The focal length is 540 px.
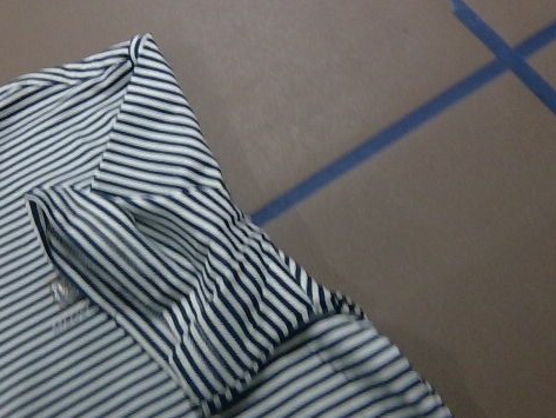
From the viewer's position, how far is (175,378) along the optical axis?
0.261 meters

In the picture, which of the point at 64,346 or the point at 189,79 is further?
the point at 189,79

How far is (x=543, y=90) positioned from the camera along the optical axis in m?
0.308

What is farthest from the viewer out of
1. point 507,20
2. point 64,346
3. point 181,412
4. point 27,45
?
point 27,45

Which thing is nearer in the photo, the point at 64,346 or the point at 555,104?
the point at 64,346

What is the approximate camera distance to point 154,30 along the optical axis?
364 mm

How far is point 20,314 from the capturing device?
11.43 inches

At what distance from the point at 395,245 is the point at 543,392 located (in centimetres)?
9.3

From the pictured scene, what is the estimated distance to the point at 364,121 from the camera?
316mm

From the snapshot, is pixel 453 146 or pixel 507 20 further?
pixel 507 20

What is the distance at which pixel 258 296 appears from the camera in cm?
26.4

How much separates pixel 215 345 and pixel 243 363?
0.016 meters

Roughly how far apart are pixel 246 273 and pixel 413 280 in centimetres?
8.4

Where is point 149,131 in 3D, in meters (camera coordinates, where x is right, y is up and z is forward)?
(-0.073, 0.044, 0.304)

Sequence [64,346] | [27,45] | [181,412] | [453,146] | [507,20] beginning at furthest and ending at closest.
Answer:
[27,45] > [507,20] > [453,146] > [64,346] > [181,412]

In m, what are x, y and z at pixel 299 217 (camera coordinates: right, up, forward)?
(0.011, -0.005, 0.299)

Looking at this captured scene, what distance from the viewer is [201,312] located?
263 mm

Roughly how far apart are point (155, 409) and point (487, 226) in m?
0.189

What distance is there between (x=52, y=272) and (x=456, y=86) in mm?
251

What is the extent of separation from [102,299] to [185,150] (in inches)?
3.58

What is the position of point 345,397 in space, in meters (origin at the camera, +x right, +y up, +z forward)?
(0.030, -0.086, 0.250)

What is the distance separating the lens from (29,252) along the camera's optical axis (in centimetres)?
30.4

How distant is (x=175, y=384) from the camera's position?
0.857 ft
